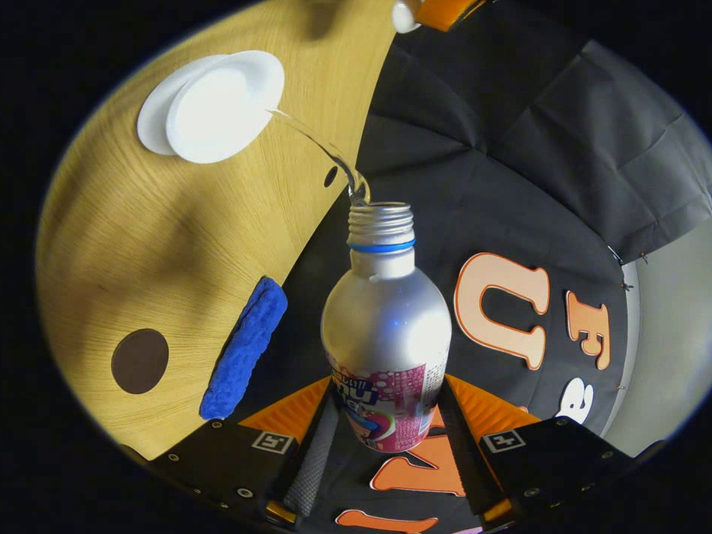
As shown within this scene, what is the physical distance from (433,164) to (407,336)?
60.2 centimetres

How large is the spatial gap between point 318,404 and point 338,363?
33 millimetres

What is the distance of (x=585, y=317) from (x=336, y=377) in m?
0.861

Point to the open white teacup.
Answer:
(223,105)

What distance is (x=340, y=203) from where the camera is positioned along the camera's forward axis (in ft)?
1.963

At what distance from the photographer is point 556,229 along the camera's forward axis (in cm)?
59.6

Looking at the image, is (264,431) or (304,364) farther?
(304,364)

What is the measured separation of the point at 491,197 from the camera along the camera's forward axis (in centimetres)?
58.4

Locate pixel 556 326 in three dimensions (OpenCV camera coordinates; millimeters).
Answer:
(555, 190, 481)

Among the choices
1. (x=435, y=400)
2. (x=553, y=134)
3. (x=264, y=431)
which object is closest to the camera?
(x=264, y=431)

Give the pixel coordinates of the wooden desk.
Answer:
[152, 244]

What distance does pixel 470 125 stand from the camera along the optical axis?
486 mm

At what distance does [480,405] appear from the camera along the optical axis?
8.9cm

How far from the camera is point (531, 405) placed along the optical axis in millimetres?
381

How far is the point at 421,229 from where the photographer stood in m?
0.542

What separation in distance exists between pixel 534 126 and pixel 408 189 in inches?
17.37

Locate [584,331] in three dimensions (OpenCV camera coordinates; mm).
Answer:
(728, 238, 483)

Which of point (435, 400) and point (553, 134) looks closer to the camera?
point (435, 400)

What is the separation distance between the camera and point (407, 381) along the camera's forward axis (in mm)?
94

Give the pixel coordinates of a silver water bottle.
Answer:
[385, 327]
